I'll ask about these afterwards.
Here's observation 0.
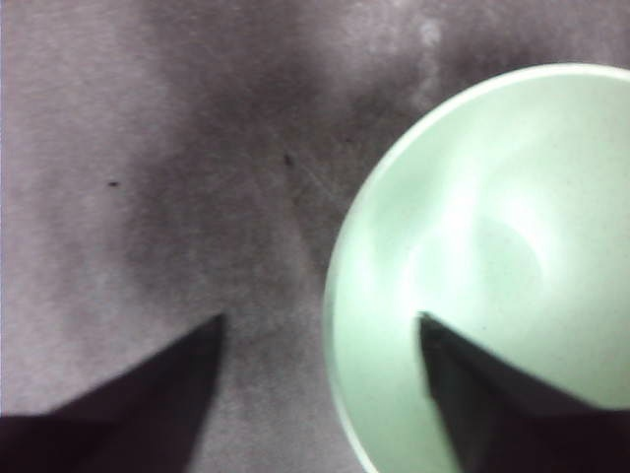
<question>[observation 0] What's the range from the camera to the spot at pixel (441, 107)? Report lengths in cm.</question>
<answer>12.5 cm.</answer>
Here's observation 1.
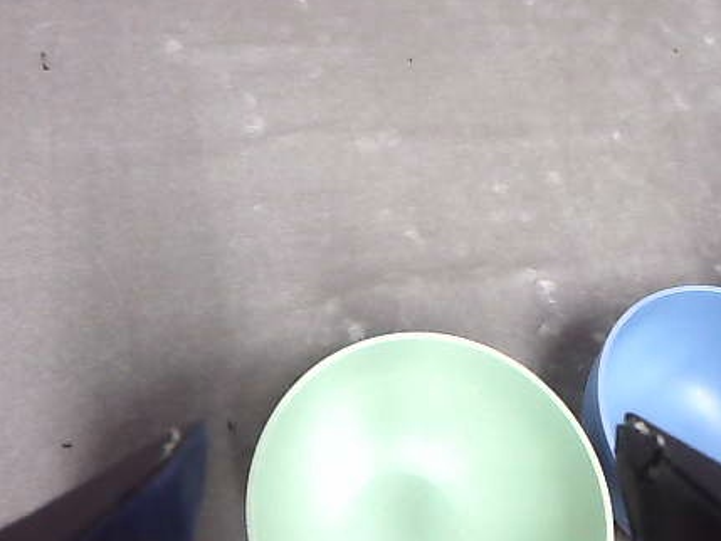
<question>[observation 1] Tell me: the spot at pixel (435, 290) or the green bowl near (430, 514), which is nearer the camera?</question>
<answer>The green bowl near (430, 514).</answer>
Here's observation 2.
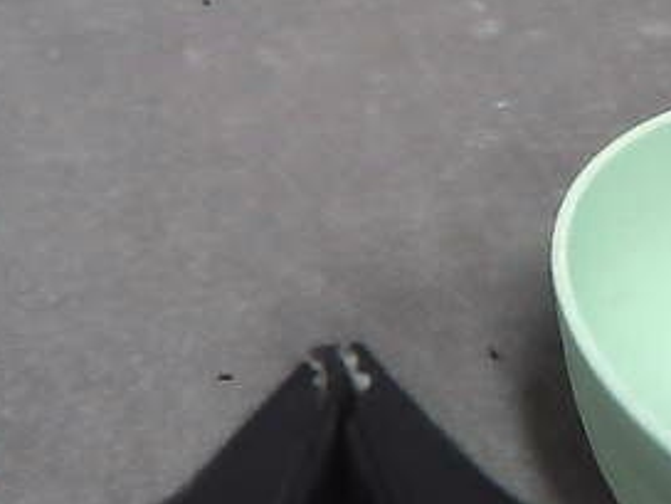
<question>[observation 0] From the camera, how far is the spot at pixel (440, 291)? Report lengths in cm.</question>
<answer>19.8 cm.</answer>
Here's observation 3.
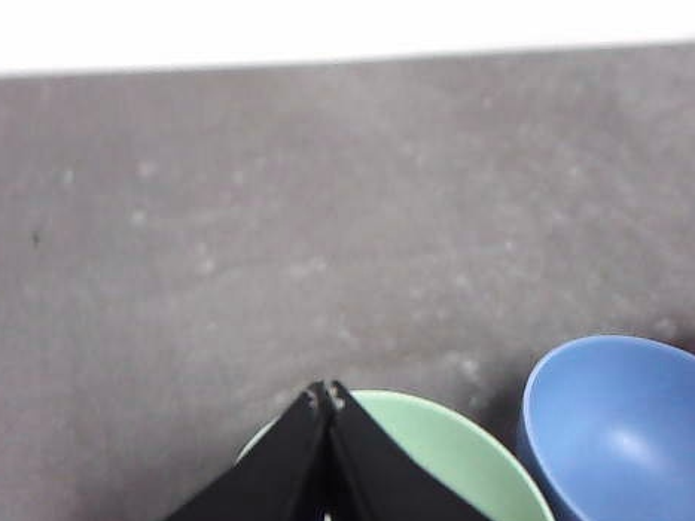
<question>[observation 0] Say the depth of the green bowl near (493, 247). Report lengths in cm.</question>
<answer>19.9 cm.</answer>
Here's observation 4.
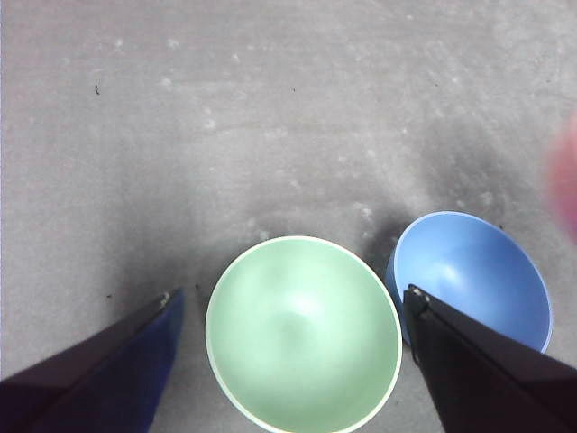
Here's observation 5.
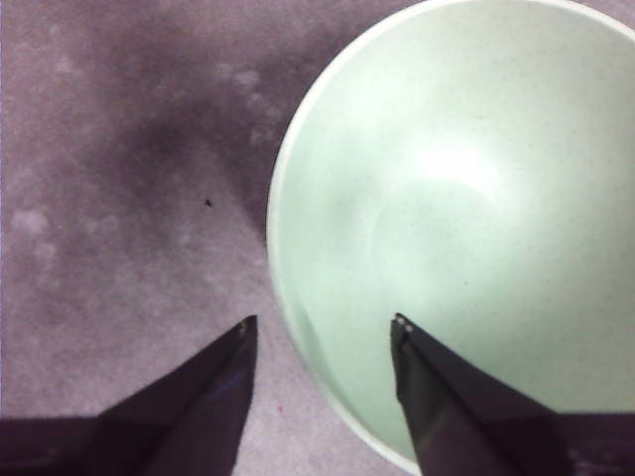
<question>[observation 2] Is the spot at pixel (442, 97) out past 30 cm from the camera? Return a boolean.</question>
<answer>True</answer>
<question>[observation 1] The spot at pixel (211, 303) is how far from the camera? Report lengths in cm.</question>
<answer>41.9 cm.</answer>
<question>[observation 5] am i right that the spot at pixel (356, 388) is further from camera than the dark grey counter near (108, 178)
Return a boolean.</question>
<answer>False</answer>
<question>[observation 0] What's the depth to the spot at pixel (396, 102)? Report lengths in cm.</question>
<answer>20.1 cm.</answer>
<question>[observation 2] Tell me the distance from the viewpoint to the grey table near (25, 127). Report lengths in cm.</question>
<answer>42.1 cm.</answer>
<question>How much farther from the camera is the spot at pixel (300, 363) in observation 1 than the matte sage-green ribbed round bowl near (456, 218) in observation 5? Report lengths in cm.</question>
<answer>17.7 cm.</answer>
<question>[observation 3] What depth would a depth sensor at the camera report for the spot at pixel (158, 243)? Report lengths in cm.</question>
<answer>52.5 cm.</answer>
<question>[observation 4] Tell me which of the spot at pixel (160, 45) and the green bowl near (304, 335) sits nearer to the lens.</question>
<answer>The green bowl near (304, 335).</answer>
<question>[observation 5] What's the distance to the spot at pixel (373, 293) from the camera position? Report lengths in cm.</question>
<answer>21.3 cm.</answer>
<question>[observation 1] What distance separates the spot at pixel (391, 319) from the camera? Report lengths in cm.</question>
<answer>43.0 cm.</answer>
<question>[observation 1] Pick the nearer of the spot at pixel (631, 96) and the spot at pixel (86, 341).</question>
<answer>The spot at pixel (86, 341).</answer>
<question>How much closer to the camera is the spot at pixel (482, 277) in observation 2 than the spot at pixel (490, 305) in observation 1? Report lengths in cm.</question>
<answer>11.0 cm.</answer>
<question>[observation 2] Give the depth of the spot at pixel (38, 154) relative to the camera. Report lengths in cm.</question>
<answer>40.6 cm.</answer>
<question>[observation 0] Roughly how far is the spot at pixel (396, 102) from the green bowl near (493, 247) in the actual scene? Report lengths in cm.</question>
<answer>7.8 cm.</answer>
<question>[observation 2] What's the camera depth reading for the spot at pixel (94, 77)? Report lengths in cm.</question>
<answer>45.0 cm.</answer>
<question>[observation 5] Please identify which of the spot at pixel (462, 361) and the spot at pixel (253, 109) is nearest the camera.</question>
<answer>The spot at pixel (462, 361).</answer>
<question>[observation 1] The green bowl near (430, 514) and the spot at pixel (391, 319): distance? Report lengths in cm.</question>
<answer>11.2 cm.</answer>
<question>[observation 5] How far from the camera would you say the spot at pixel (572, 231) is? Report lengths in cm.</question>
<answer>20.5 cm.</answer>
